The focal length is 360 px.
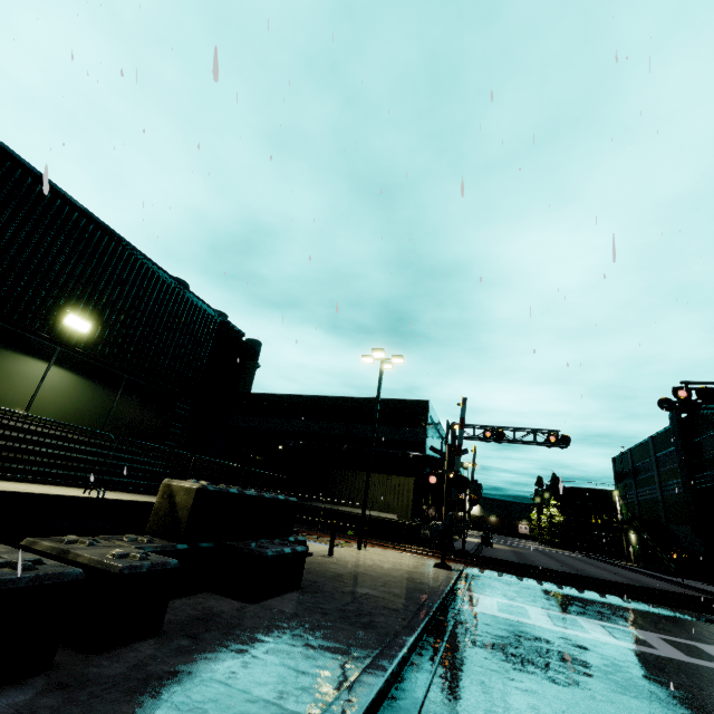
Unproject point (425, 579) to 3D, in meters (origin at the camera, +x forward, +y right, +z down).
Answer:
(11.72, 2.25, 7.31)

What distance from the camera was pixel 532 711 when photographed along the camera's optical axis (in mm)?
4727

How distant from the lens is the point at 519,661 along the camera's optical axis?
6.48 m

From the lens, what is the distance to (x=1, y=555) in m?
3.70

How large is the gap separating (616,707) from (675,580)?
3586 cm

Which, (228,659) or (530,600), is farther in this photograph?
(530,600)

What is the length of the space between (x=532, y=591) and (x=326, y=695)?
561 inches

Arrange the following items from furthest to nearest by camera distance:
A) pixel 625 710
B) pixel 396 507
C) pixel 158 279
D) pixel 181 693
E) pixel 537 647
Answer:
pixel 396 507 → pixel 158 279 → pixel 537 647 → pixel 625 710 → pixel 181 693

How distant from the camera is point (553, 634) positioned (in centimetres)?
863

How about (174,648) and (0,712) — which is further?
(174,648)

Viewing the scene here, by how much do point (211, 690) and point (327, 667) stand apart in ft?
4.88

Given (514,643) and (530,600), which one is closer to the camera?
(514,643)

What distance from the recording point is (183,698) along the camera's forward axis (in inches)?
131

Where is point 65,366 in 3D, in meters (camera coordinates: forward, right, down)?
(7.04, -5.75, 0.19)

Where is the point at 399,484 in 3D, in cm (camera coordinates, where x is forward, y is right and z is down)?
(2378, 286, 851)

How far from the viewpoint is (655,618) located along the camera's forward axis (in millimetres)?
12789

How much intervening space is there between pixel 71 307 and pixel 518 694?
1004 centimetres

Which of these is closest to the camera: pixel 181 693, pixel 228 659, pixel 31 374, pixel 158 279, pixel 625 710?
pixel 181 693

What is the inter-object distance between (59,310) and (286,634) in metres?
6.99

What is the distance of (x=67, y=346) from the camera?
696cm

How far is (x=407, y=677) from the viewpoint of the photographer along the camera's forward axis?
16.3 feet

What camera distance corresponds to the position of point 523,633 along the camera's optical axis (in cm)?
832

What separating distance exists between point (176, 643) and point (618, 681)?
7.39 meters
